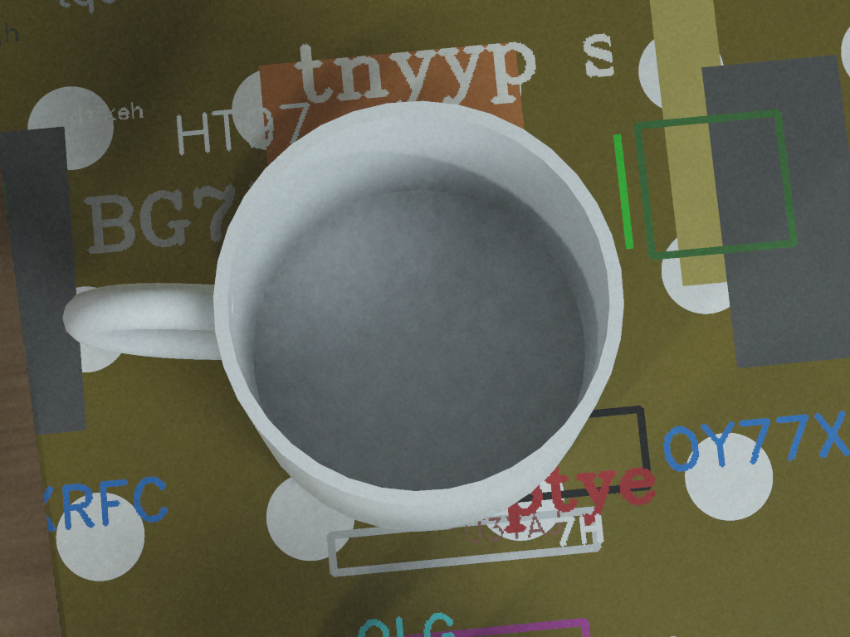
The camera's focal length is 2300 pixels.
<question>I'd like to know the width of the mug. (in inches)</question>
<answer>3.4 inches</answer>
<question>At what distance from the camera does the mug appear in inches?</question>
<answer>22.0 inches</answer>
